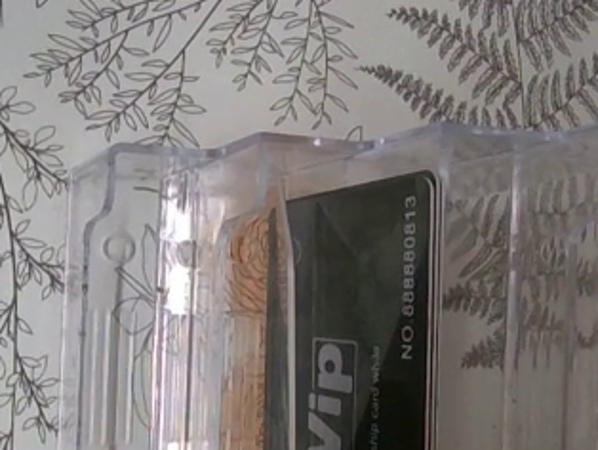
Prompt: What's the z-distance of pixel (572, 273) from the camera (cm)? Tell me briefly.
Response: Estimated at 22.5cm.

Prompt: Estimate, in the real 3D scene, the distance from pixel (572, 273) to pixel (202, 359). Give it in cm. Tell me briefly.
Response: Roughly 11.6cm.

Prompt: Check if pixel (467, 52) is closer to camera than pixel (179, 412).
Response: No

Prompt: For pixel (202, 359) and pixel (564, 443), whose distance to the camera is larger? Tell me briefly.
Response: Pixel (564, 443) is the farther one.

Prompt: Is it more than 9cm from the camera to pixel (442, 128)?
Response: Yes

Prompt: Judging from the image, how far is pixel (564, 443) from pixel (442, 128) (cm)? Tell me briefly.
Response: Looks like 10.0cm.

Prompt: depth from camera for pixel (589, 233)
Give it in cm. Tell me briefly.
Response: That's 22.8cm.

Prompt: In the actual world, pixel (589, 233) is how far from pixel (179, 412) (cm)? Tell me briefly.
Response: I get 13.5cm.

